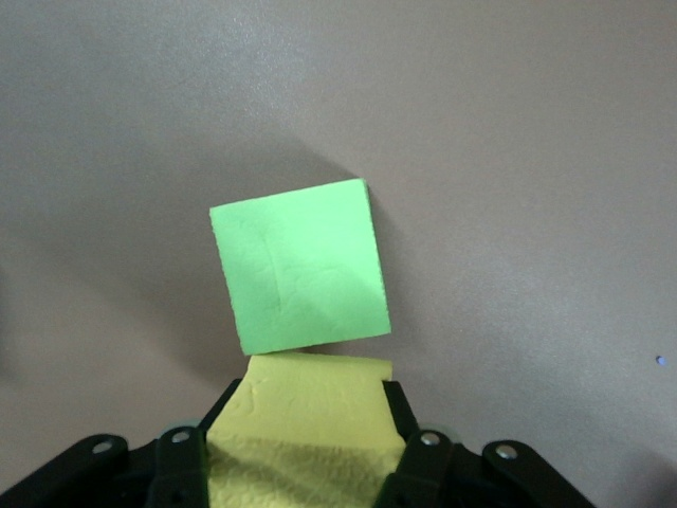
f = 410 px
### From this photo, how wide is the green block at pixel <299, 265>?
6 cm

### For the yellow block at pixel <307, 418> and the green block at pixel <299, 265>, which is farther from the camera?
The green block

